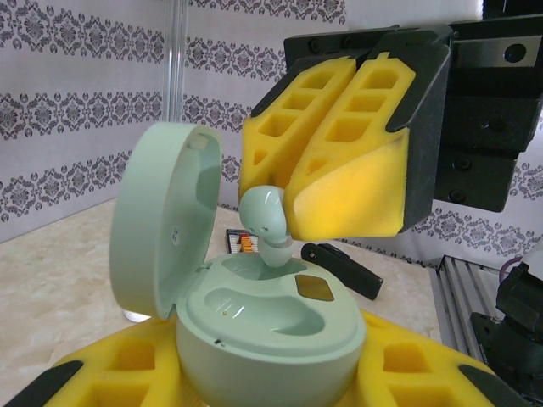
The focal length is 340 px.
Prompt: Width across the earbud located at <263, 216>, please.
Response: 1.1 cm

Prompt: the earbud located at <263, 216> vs the charging case located at <270, 337>, which is further away
Response: the earbud

Prompt: What's your best estimate of how long the earbud located at <263, 216> is?
Response: 2.2 cm

Prompt: depth of the lid located at <165, 170>
Response: 5.5 cm

